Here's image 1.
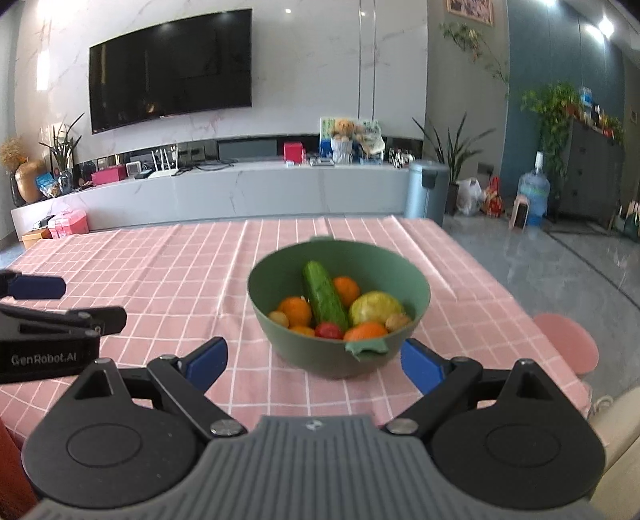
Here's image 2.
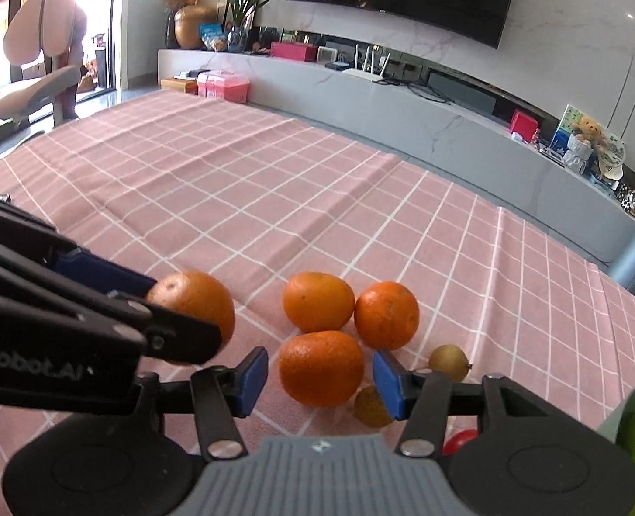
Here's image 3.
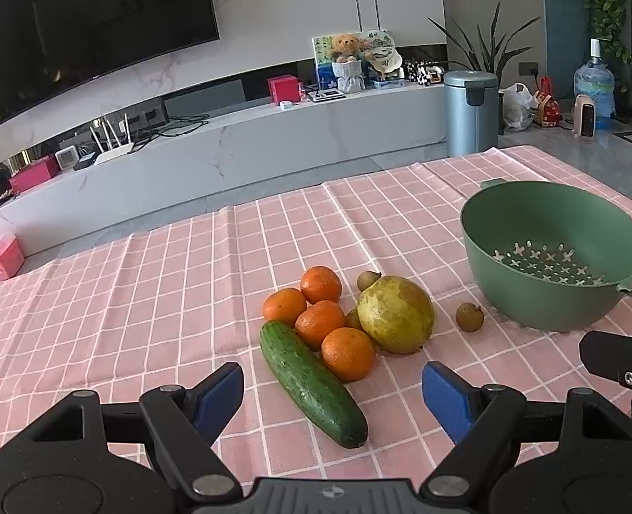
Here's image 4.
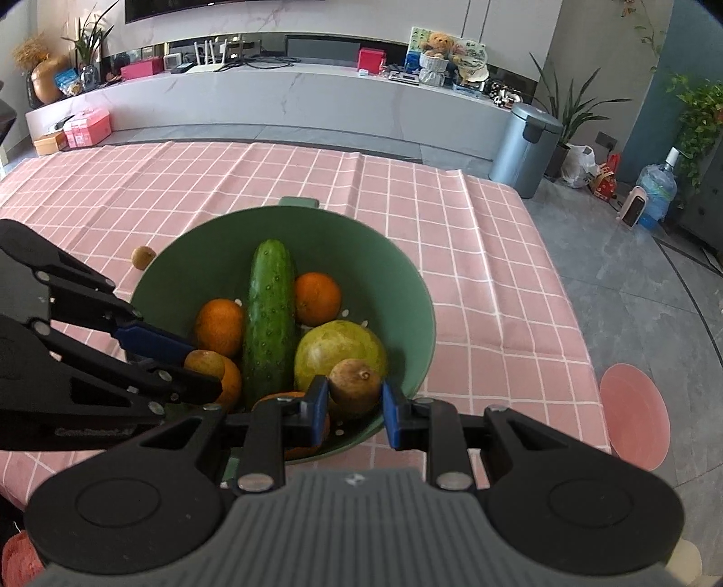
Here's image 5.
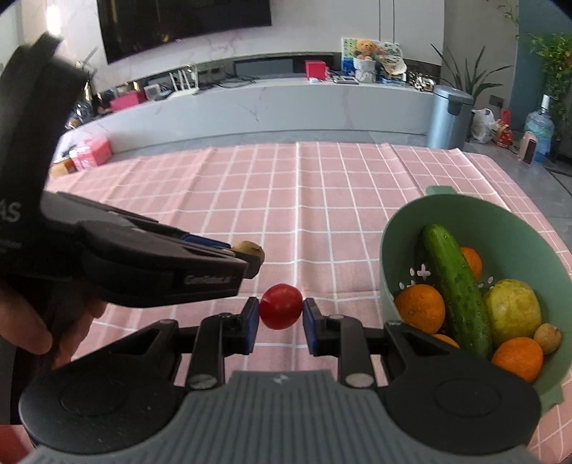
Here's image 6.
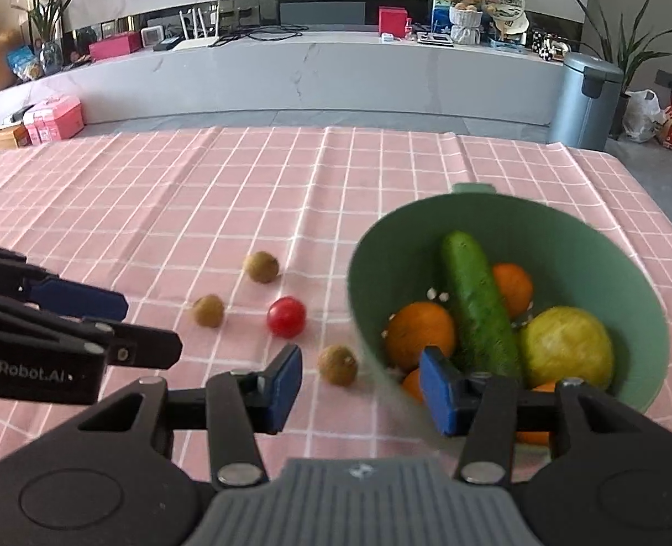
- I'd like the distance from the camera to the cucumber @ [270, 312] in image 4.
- Around 21.8 cm.
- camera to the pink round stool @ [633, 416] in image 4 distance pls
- The camera is 43.3 cm from the pink round stool @ [633, 416] in image 4.
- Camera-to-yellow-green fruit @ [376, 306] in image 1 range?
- The camera is 30.3 cm from the yellow-green fruit @ [376, 306] in image 1.
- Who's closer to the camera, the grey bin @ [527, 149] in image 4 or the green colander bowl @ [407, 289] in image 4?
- The green colander bowl, it seems.
